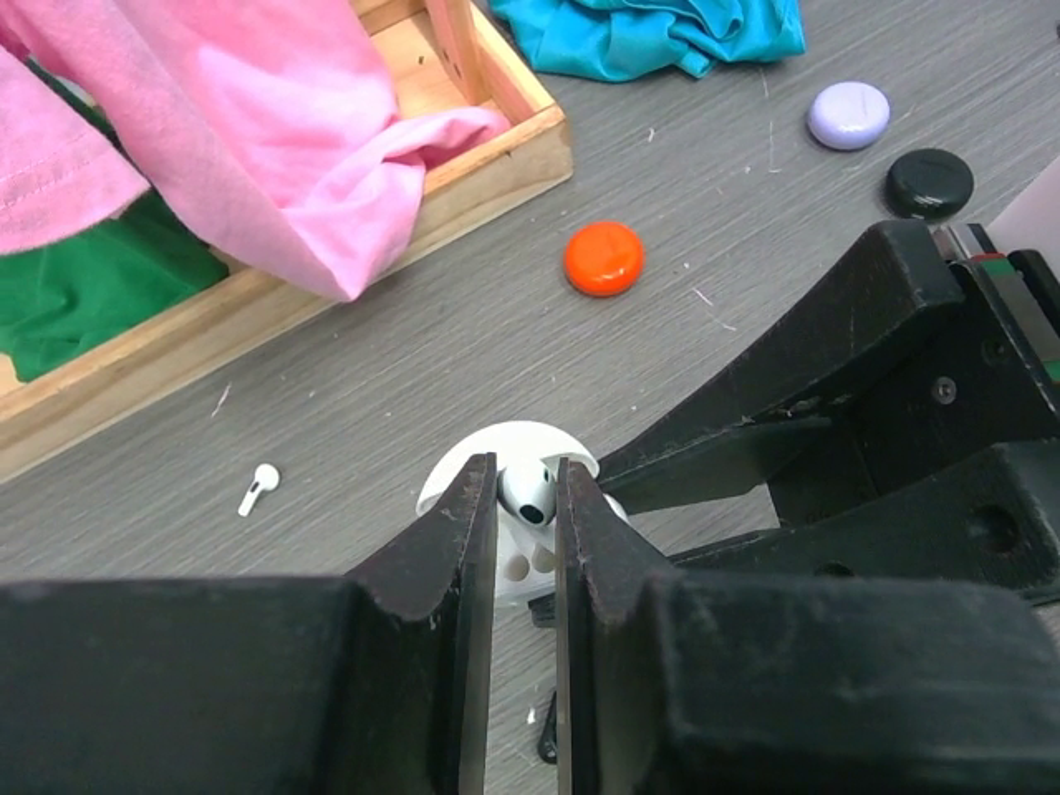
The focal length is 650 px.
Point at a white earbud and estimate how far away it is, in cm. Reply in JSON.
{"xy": [527, 484], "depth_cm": 15.5}
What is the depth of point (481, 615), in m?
0.100
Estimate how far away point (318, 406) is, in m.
0.404
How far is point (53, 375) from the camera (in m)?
0.375
